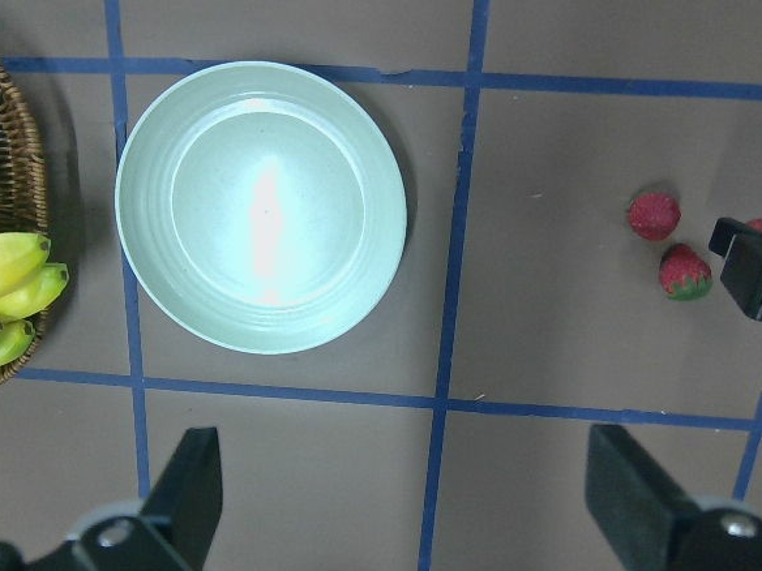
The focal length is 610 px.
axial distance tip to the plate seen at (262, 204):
11.2 in.
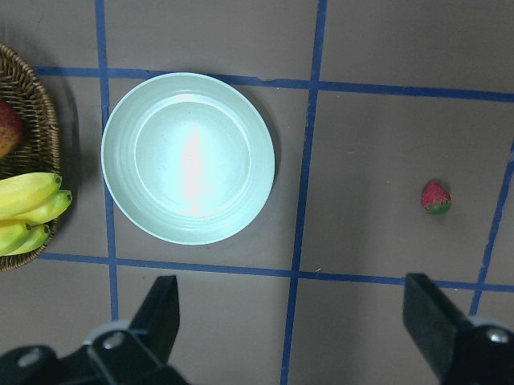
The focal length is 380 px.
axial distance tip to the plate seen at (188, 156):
11.6 in.
